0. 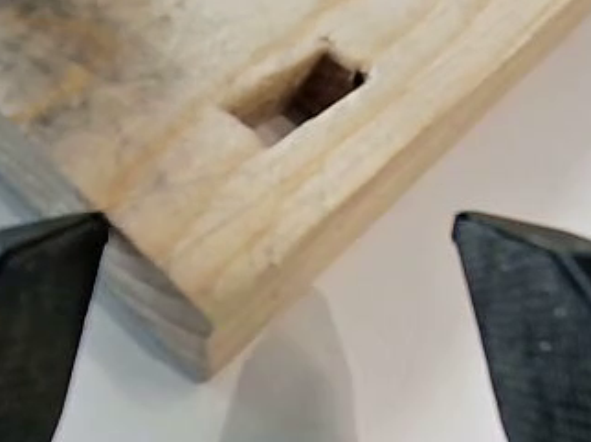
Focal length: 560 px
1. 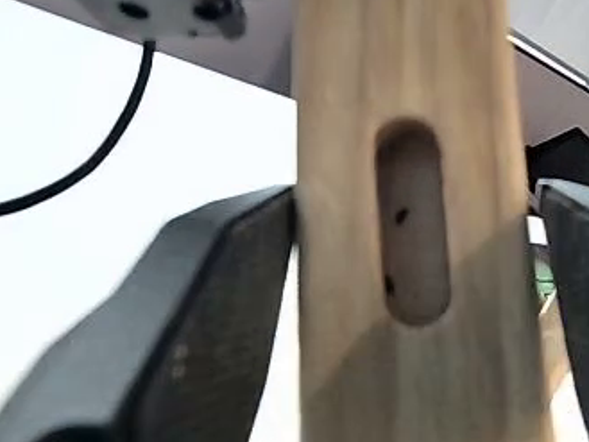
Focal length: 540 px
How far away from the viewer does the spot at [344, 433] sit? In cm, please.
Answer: 9.1
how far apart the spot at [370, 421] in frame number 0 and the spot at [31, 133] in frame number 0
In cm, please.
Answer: 8.3
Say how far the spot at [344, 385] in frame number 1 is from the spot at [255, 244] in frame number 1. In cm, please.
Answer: 2.9
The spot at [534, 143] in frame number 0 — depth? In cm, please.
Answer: 17.2
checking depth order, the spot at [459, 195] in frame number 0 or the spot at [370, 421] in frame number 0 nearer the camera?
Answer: spot at [370, 421] in frame number 0
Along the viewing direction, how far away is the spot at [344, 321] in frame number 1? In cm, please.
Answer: 9.2
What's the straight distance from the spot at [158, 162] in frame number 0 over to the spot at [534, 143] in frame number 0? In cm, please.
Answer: 12.3
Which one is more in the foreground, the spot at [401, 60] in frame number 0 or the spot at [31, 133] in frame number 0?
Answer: spot at [31, 133] in frame number 0
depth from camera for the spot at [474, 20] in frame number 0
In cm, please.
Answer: 15.2
